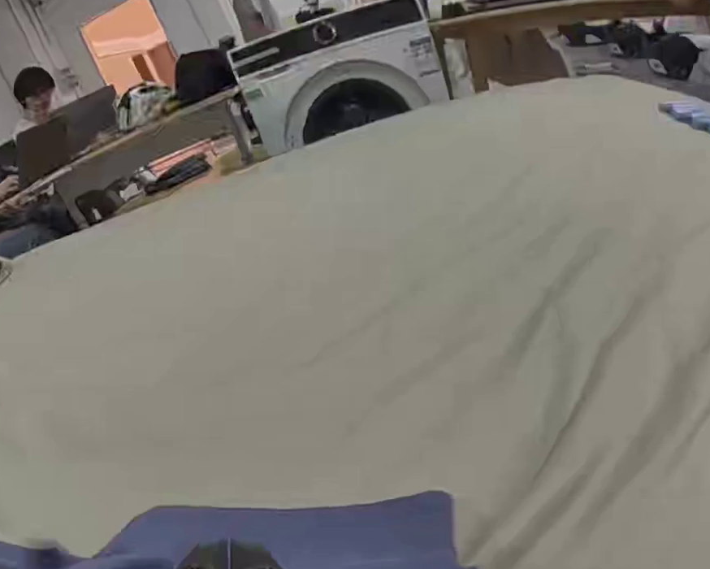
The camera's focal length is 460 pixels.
- In terms of depth, which comes first from the camera: point (32, 380) or point (205, 78)? Answer in JSON.
- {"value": "point (32, 380)"}
- Q: distance between point (32, 380) and point (135, 113)? [feet] Answer in JSON.
- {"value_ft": 4.2}
- Quick one: point (135, 113) or point (514, 510), which is farther out from the camera? Answer in JSON.
- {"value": "point (135, 113)"}
- What's the depth of point (185, 132) in this frame? [feet] Answer in JSON.
- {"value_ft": 4.6}
- distance from camera to point (333, 60)? [feet] Answer in JSON.
- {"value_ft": 4.1}
